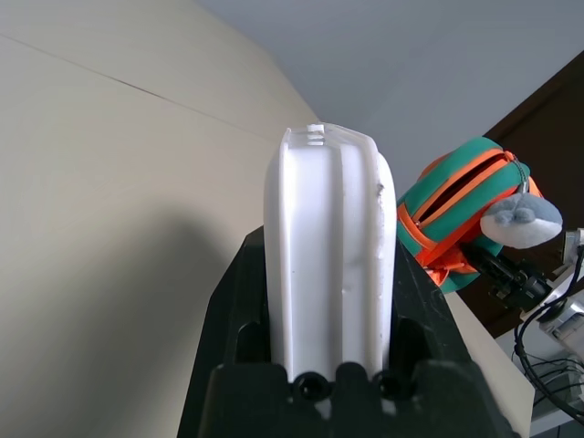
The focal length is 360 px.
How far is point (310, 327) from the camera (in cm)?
7.7
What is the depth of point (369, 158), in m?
0.079
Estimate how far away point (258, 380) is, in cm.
6.3
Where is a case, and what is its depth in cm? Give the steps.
Location: (328, 228)
Opposite edges: (265, 252), (393, 252)
Apparent size = 393 − 265 = 128 px
True size ≈ 2.8 cm
Distance from the camera = focal length × true size ÷ apparent size = 360 × 2.8 ÷ 128 = 7.9 cm
